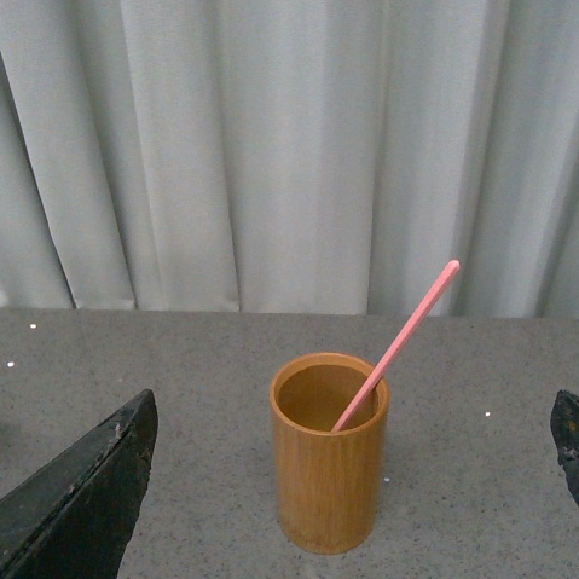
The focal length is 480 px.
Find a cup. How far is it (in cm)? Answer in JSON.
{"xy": [326, 470], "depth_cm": 31.1}
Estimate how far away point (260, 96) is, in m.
0.521
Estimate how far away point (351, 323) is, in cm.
61.9
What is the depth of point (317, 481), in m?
0.317
